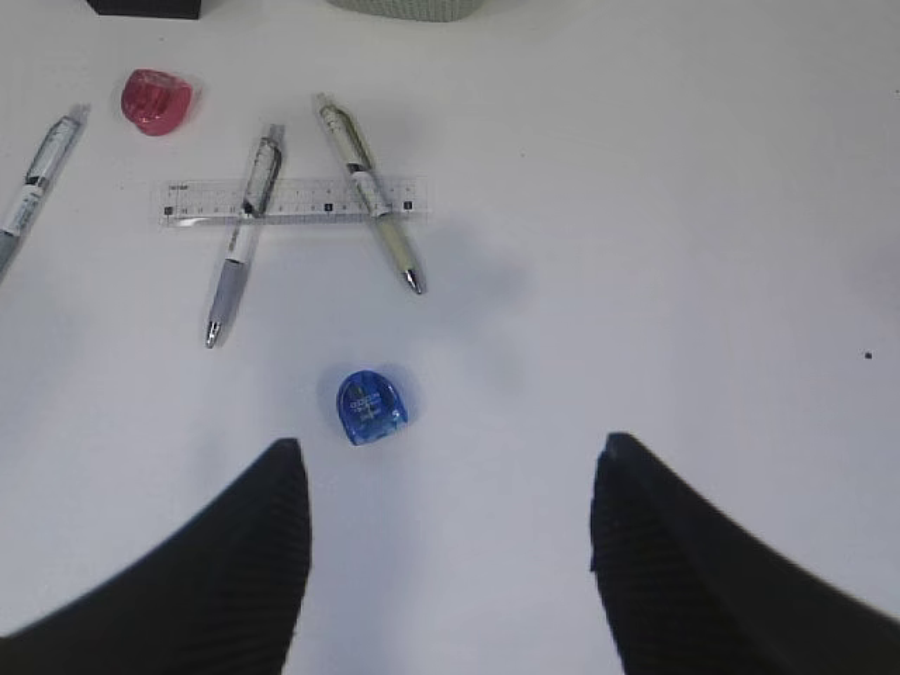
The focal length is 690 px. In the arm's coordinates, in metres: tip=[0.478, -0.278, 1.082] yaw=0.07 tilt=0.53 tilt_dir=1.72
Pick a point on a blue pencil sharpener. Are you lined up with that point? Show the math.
Blue pencil sharpener: pixel (370, 407)
Where the gripper would land: (459, 404)
Gap right in the picture ≈ -0.051 m
Gap up in the picture ≈ -0.001 m
Picture right, in the arm's axes = (cos(yaw), sin(yaw)) = (cos(0.07), sin(0.07)) = (0.998, 0.070)
Picture up, in the arm's axes = (-sin(yaw), cos(yaw)) = (-0.070, 0.998)
Move = gap right · picture right + gap up · picture up = -0.051 · (0.998, 0.070) + (-0.001) · (-0.070, 0.998) = (-0.051, -0.005) m
Target = tip + move = (0.478, -0.278) + (-0.051, -0.005) = (0.427, -0.283) m
Length of the move = √((-0.051)² + (-0.005)²) = 0.051 m
Lined up (within 0.02 m)? 0.051 ≥ 0.02, so no
